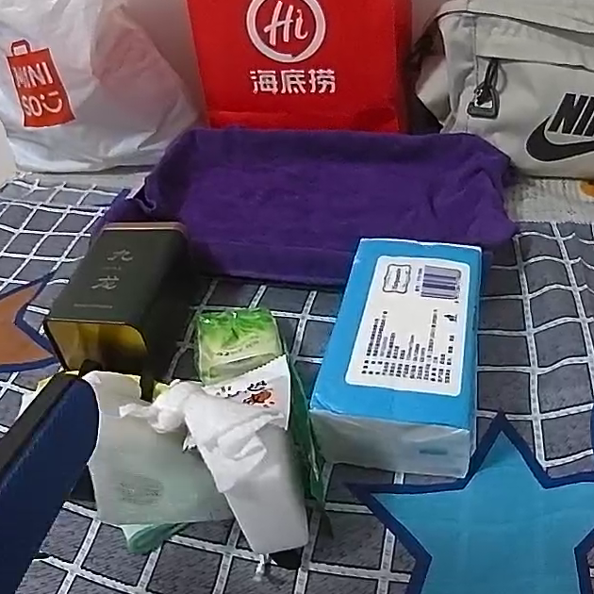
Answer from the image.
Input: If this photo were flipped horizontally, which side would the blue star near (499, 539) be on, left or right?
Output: Left
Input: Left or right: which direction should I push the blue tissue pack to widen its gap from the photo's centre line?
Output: Right
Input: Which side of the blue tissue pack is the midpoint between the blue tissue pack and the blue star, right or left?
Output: Right
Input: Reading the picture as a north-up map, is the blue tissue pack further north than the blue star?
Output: Yes
